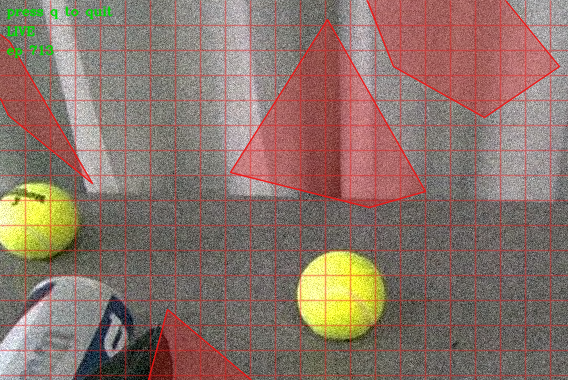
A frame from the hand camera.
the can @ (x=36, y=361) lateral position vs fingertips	left: 8 inches
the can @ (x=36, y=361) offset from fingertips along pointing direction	8 inches
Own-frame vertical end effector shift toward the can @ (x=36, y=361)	down
